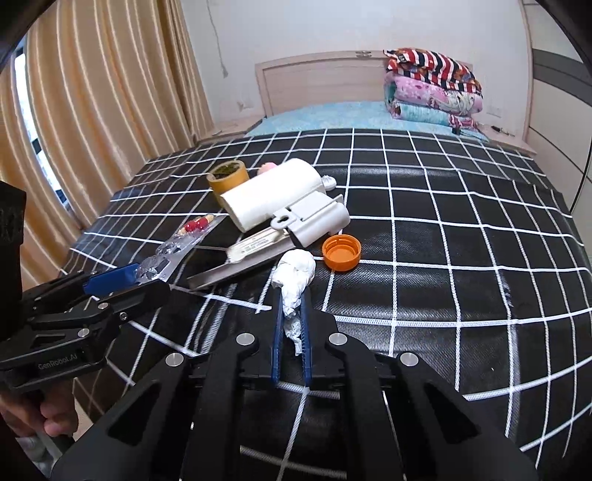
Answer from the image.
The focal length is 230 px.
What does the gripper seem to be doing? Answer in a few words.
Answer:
Holding a crumpled white item
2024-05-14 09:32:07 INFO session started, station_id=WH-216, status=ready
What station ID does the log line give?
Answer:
The station ID is WH-216.
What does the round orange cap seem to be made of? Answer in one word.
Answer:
Plastic
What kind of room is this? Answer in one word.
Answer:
Bedroom
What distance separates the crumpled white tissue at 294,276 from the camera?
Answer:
roughly 12.9 cm
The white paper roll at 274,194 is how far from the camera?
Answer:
roughly 21.7 cm
